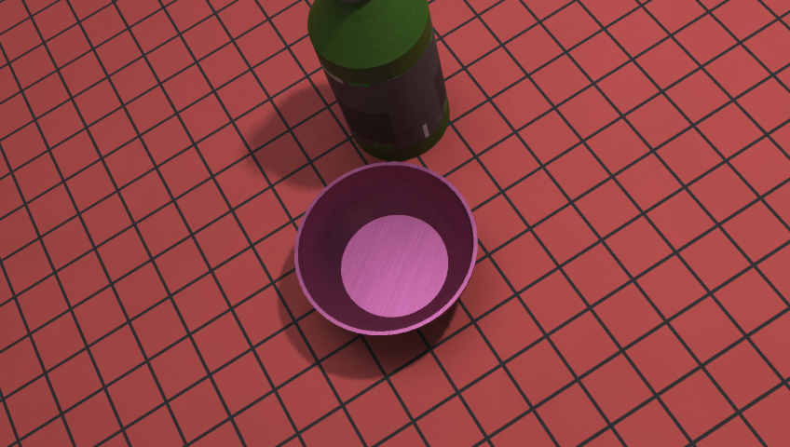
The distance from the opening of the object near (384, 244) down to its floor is 30 mm.
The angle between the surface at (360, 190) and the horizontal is 63 degrees.
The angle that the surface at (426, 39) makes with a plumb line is 0 degrees.
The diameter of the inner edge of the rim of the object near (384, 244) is 94 mm.
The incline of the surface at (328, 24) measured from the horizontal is 58 degrees.
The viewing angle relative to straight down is 25 degrees.
